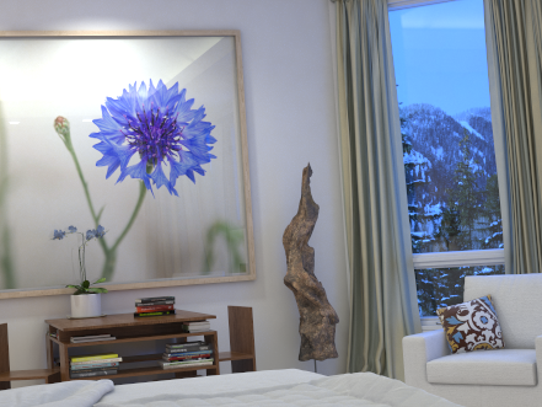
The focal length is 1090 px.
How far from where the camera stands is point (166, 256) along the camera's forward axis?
20.3 ft

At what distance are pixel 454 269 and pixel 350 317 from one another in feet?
2.19

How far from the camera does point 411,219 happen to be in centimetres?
641

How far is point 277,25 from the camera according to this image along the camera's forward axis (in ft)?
21.2

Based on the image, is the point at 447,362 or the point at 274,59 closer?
the point at 447,362

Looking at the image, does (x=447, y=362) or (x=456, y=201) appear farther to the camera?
(x=456, y=201)

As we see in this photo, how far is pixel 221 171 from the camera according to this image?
6303 millimetres

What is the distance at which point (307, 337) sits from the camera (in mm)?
6110

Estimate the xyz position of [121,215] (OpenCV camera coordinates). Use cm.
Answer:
(-84, 7, 611)

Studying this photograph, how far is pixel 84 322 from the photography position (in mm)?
5428

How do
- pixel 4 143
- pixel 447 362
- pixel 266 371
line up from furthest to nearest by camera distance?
1. pixel 4 143
2. pixel 447 362
3. pixel 266 371

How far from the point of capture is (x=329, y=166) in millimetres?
6514

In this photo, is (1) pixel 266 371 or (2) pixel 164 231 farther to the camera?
(2) pixel 164 231

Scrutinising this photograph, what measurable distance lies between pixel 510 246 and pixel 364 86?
1.25 metres

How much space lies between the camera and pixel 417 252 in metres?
6.39

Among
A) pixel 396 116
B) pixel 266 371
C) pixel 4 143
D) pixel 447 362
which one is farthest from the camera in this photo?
pixel 396 116

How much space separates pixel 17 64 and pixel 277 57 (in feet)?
4.94

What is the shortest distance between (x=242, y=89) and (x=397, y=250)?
4.26 feet

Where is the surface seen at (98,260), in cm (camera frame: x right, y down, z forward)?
(-96, 32, 606)

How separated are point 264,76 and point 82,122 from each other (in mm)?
1111

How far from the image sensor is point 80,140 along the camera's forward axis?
6074 mm

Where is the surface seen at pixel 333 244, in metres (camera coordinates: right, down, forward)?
(0.37, 0.24, 6.49)

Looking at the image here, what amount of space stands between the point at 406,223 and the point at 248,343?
126cm
